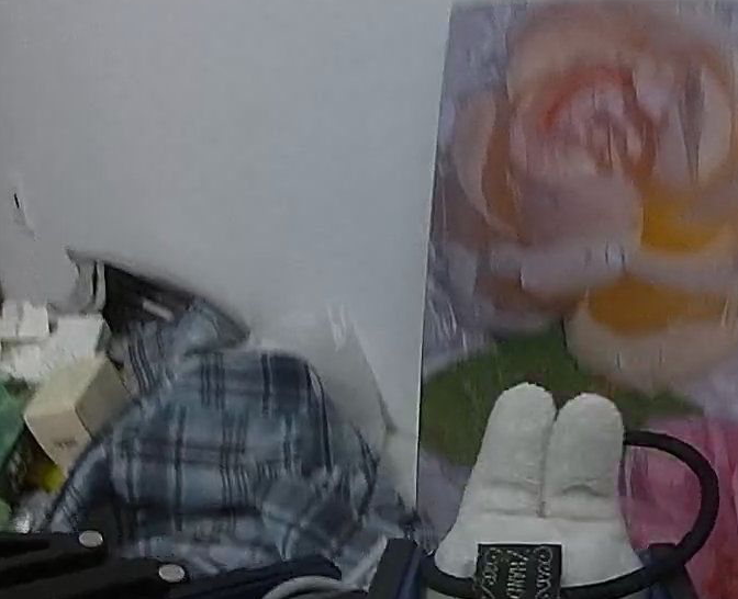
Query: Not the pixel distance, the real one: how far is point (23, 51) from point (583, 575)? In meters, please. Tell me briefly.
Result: Straight line: 0.950 m.
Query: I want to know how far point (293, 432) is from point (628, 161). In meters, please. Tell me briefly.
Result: roughly 0.275 m
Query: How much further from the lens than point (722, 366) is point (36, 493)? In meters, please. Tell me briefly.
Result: The gap is 0.203 m.
